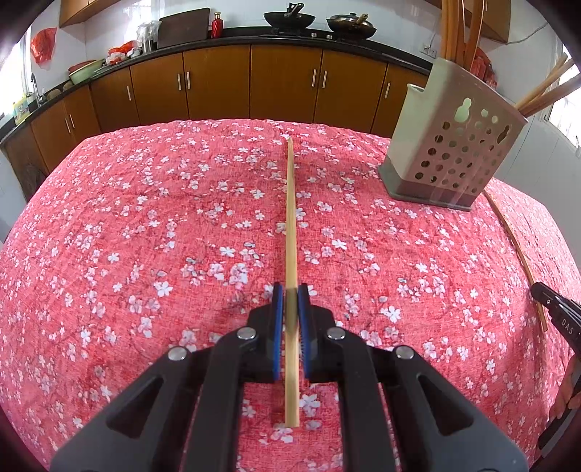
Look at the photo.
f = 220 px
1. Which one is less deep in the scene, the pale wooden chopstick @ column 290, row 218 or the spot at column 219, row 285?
The spot at column 219, row 285
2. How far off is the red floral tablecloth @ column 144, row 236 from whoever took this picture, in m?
0.146 meters
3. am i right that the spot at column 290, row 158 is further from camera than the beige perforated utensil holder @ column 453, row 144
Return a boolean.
True
